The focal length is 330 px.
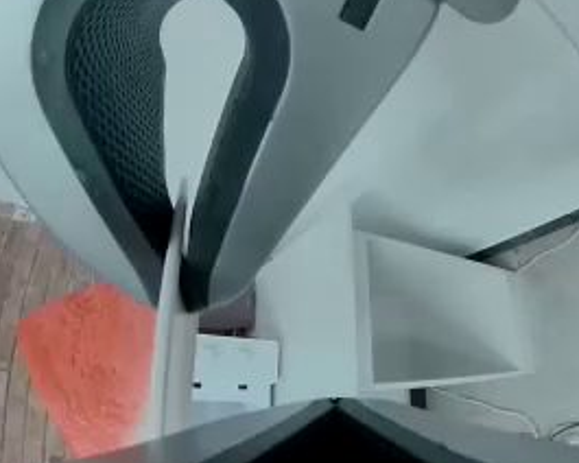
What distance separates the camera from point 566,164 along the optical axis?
22.91 inches

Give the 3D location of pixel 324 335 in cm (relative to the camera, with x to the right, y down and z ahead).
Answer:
(6.0, 18.8, 57.4)

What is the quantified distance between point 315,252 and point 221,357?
0.939 feet

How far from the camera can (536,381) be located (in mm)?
726

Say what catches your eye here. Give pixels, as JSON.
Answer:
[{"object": "plate", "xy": [162, 372]}, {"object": "watermelon", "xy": [95, 357]}]

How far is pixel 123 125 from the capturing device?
0.270 feet

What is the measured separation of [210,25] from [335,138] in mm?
443

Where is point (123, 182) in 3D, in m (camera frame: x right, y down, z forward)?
(-0.042, -0.012, 0.080)

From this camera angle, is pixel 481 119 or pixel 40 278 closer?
pixel 481 119

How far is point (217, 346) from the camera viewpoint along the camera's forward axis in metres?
0.636

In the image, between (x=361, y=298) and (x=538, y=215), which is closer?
(x=361, y=298)

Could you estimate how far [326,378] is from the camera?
53.4cm

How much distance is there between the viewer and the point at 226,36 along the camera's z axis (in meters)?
0.427

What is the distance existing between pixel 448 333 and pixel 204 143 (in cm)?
72.3

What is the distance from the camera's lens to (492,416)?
2.660ft

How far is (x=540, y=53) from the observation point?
0.389 metres

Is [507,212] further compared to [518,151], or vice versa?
[507,212]

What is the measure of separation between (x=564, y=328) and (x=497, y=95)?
692mm
